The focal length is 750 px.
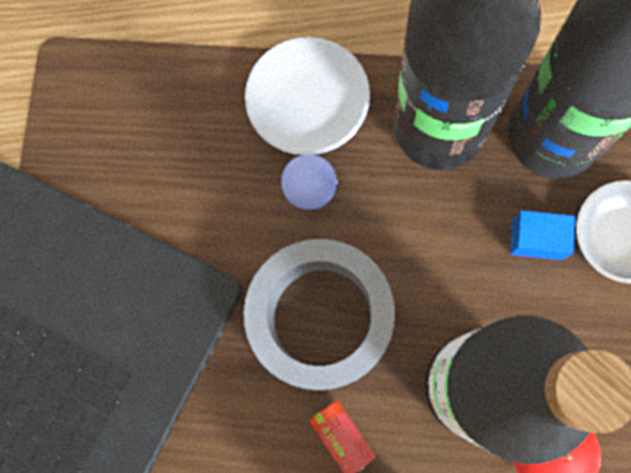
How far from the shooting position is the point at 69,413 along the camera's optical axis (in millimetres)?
568

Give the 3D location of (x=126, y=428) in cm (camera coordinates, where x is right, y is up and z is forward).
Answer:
(-14.2, -14.4, 56.4)

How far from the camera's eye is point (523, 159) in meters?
0.59

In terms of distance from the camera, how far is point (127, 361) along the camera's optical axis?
0.57 meters

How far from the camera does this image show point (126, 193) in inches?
24.09

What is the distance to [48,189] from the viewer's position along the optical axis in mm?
604

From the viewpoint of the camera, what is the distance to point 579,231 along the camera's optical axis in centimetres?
56.3

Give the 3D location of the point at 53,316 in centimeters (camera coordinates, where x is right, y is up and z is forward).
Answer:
(-20.3, -6.2, 58.4)

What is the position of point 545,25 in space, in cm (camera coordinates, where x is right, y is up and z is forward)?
(19.3, 17.7, 62.1)

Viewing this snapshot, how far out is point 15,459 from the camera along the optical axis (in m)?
0.56

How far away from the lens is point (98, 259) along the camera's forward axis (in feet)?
1.94

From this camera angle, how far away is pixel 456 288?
0.58m
